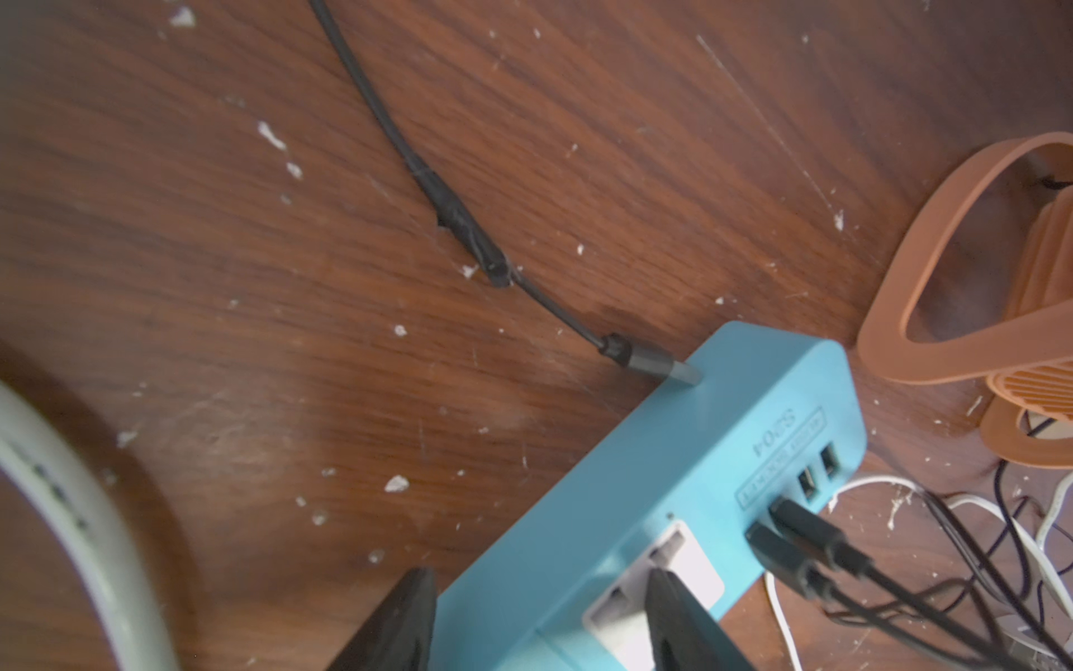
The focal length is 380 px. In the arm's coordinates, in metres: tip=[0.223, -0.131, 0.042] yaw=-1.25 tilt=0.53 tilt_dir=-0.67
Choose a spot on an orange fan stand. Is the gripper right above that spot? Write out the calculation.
Orange fan stand: pixel (907, 362)
Spot straight below the gripper: (536, 562)
Error right in the image ≈ 0.144 m
Error up in the image ≈ 0.037 m
Image right, in the arm's axes = (cos(yaw), sin(yaw)) = (cos(-1.25), sin(-1.25)) = (0.315, -0.949)
Image up, in the arm's axes = (-sin(yaw), cos(yaw)) = (0.949, 0.315)
Move = error right × image right + error up × image up = 0.144 × (0.315, -0.949) + 0.037 × (0.949, 0.315) = (0.080, -0.125) m
Target = tip + move = (0.223, -0.131) + (0.080, -0.125) = (0.303, -0.256) m
Length of the move = √(0.080² + (-0.125)²) = 0.148 m
Lined up (within 0.02 m)? 0.148 ≥ 0.02, so no
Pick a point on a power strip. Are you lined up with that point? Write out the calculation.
Power strip: pixel (750, 436)
Spot straight below the gripper: (536, 562)
Error right in the image ≈ 0.054 m
Error up in the image ≈ 0.027 m
Image right, in the arm's axes = (cos(yaw), sin(yaw)) = (cos(-1.25), sin(-1.25)) = (0.315, -0.949)
Image up, in the arm's axes = (-sin(yaw), cos(yaw)) = (0.949, 0.315)
Move = error right × image right + error up × image up = 0.054 × (0.315, -0.949) + 0.027 × (0.949, 0.315) = (0.043, -0.043) m
Target = tip + move = (0.223, -0.131) + (0.043, -0.043) = (0.266, -0.174) m
Length of the move = √(0.043² + (-0.043)²) = 0.061 m
Lined up (within 0.02 m)? 0.061 ≥ 0.02, so no
